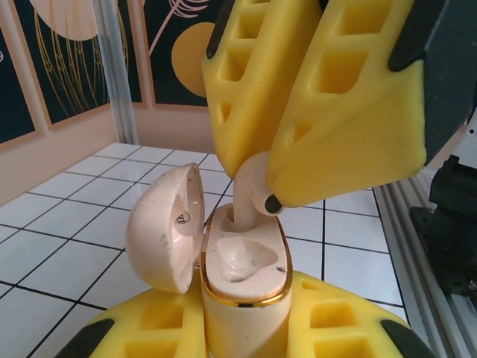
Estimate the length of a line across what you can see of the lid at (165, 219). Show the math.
Physical span ≈ 3.1 cm
Edge pixels: (159, 289), (170, 171)
Span in pixels = √((170 − 159)² + (289 − 171)²) = 119 px
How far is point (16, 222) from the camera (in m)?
0.515
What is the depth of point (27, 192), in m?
0.609
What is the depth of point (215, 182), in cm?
65.0
